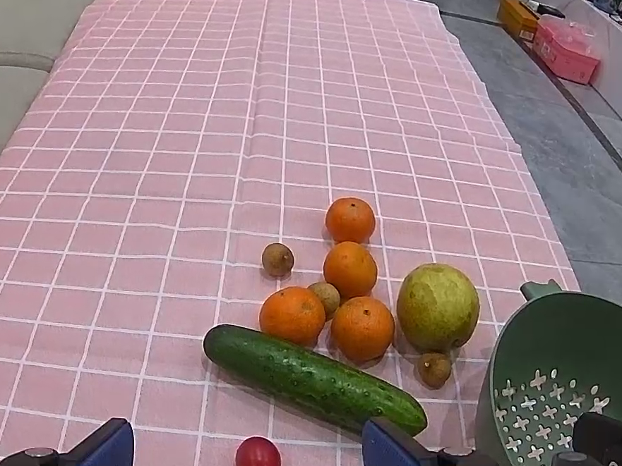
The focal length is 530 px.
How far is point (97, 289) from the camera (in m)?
0.417
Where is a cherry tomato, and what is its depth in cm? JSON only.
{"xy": [258, 460], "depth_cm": 31.4}
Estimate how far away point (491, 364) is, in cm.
29.1
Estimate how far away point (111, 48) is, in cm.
69.8
